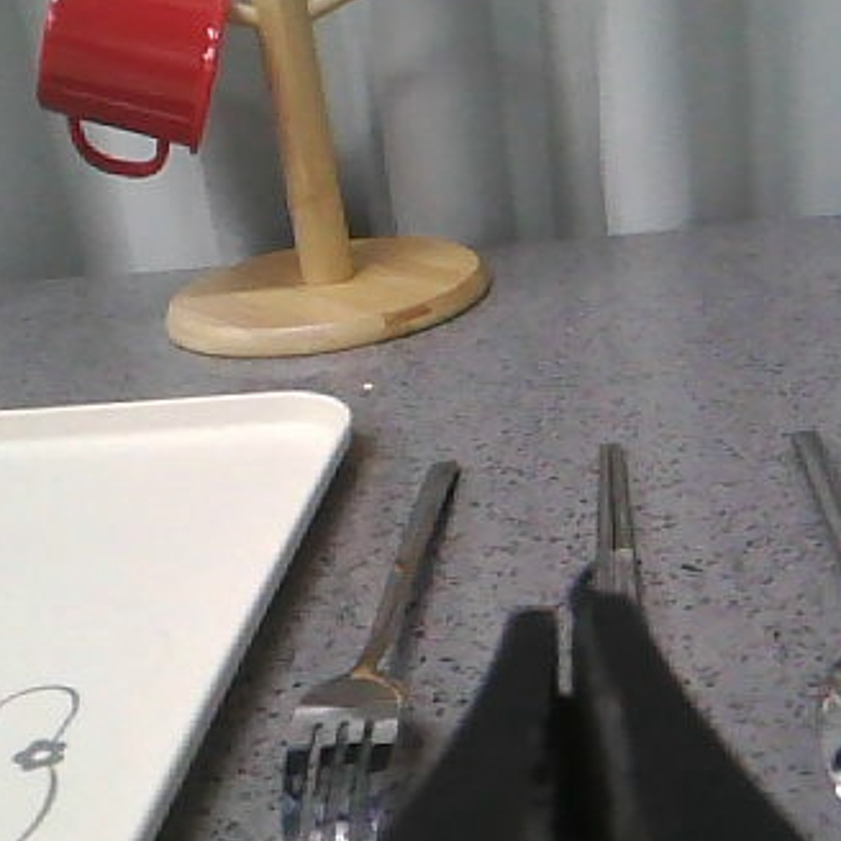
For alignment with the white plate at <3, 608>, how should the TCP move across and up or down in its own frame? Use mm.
157 mm left, 121 mm down.
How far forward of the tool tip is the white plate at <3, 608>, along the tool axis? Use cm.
20.7 cm.
